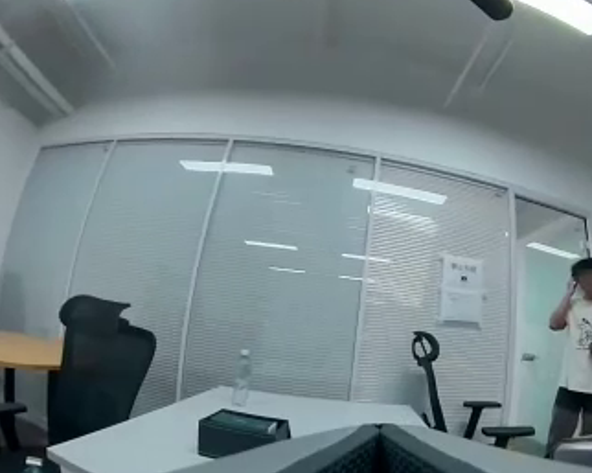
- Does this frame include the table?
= Yes
